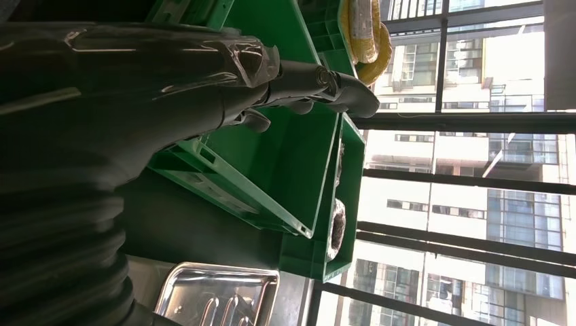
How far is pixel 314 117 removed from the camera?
0.564m

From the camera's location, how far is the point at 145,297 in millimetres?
240
